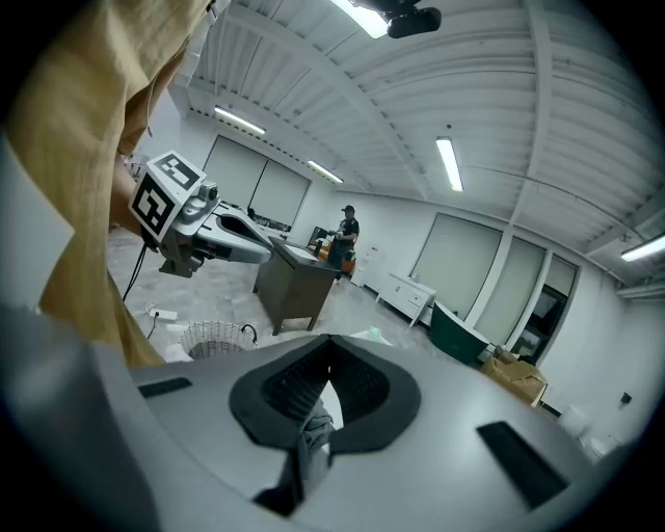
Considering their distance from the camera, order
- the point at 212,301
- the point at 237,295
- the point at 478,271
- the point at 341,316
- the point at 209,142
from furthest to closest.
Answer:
the point at 209,142
the point at 478,271
the point at 341,316
the point at 237,295
the point at 212,301

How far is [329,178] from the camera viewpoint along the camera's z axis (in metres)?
5.31

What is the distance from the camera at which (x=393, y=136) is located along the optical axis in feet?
6.18

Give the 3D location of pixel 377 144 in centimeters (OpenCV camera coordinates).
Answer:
(83.1, -210.5, 241.8)

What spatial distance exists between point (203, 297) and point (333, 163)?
3.84 m

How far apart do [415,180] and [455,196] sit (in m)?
1.05

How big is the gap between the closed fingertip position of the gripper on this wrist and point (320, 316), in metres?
2.01

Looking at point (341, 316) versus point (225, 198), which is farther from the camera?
point (225, 198)

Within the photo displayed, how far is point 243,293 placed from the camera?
1.73 m

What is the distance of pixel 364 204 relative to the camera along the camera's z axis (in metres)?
4.75

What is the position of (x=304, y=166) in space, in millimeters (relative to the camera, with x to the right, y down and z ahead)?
(-935, -3295, 4986)

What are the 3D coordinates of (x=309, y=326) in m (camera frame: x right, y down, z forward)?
(-0.243, 0.705, 1.605)

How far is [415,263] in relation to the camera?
3.48 metres

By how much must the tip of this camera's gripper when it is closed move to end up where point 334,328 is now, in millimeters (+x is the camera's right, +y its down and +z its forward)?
(35, 775, 1727)

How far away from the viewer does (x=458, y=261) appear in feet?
9.27

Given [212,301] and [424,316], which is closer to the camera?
[212,301]

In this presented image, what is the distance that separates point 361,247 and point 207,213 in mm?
4560

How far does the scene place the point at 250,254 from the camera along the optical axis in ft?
0.66

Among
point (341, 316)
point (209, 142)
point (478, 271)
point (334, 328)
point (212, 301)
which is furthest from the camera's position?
point (209, 142)

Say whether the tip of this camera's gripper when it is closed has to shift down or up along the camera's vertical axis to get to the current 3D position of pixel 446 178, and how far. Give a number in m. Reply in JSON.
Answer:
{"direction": "up", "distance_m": 1.574}

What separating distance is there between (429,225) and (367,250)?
179.0cm

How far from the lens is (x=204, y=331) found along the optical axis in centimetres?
66.9

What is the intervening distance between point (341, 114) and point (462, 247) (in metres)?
3.44

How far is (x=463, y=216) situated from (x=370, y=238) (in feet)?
8.03

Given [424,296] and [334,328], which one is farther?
[424,296]

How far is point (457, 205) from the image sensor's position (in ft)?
8.92

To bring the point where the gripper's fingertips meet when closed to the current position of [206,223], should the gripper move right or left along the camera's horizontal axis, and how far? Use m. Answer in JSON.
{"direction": "left", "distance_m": 0.156}
